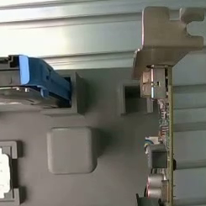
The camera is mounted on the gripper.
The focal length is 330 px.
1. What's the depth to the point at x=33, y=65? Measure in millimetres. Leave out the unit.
193
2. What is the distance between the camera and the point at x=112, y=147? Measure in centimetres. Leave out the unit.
34.2
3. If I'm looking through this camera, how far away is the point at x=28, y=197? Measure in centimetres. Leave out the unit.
34.4
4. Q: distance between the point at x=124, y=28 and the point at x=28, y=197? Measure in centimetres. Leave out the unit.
20.2
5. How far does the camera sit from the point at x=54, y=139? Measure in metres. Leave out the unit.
0.205
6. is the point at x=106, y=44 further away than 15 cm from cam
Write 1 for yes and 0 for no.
1
